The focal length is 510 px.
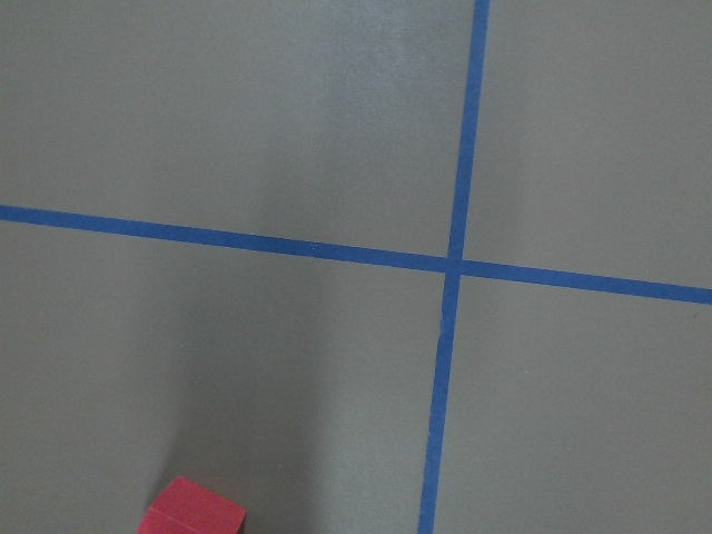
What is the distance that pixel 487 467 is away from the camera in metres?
0.334

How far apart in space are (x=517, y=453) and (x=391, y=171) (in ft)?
0.663

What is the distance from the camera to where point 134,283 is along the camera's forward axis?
0.338 meters

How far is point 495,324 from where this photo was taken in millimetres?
337

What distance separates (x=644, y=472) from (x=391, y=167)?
26.0 cm

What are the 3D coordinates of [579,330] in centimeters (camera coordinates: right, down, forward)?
(14.6, 4.3, 33.6)

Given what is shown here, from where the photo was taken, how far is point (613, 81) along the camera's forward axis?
0.341 m

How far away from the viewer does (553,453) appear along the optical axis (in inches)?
13.15

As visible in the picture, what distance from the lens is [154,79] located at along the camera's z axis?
0.342 m

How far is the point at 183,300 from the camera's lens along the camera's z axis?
338mm

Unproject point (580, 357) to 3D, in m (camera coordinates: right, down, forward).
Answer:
(0.147, 0.061, 0.336)

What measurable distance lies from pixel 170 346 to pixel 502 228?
0.759 feet

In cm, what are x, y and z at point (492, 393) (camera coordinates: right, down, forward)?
(8.9, 8.4, 33.5)

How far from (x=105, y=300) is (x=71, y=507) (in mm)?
137

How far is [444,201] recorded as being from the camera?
0.339 m

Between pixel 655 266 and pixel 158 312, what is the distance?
329mm

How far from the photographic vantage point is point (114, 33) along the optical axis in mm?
343

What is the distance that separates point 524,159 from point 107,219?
0.279m
